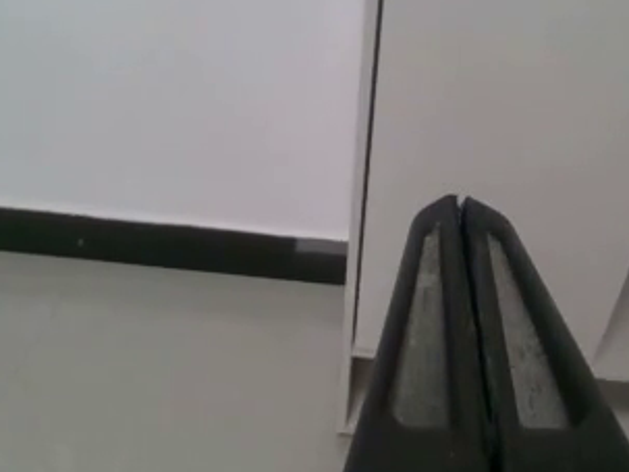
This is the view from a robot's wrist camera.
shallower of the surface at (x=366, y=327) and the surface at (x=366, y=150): The surface at (x=366, y=150)
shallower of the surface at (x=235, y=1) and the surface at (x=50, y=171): The surface at (x=235, y=1)
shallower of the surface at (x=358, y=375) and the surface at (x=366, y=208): The surface at (x=366, y=208)
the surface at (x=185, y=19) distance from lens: 825 mm
